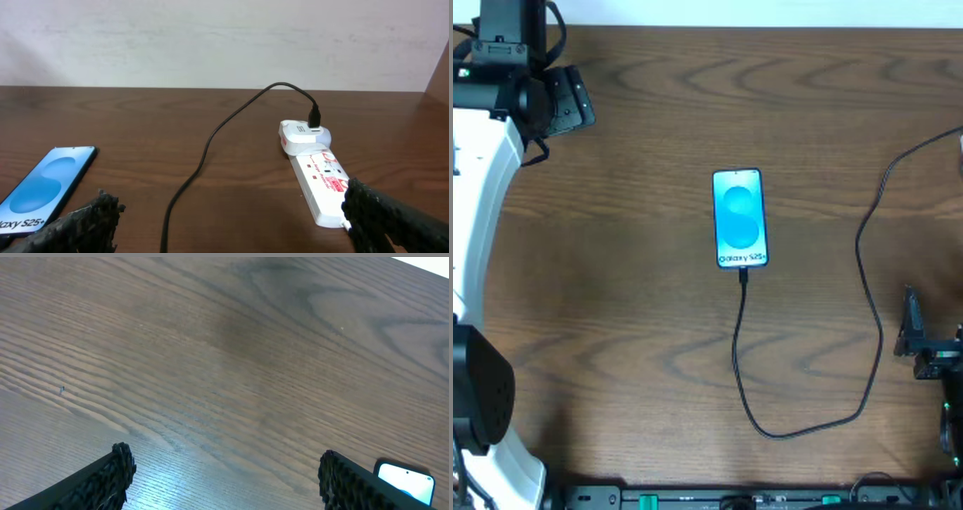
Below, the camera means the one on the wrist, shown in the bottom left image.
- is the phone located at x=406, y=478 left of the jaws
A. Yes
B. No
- B. No
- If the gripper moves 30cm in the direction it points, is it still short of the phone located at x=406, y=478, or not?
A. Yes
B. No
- B. No
